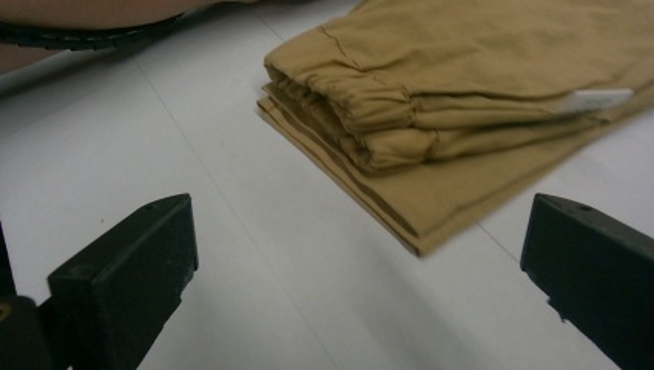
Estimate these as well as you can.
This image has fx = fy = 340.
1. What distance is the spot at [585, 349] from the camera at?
Roughly 5.3 in from the viewpoint.
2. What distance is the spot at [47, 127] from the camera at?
Roughly 8.4 in from the viewpoint.
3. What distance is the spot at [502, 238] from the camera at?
Roughly 6.2 in from the viewpoint.
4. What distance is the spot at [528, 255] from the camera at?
Roughly 3.6 in from the viewpoint.
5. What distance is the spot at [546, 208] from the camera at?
Roughly 3.3 in from the viewpoint.
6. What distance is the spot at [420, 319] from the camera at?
Roughly 5.7 in from the viewpoint.
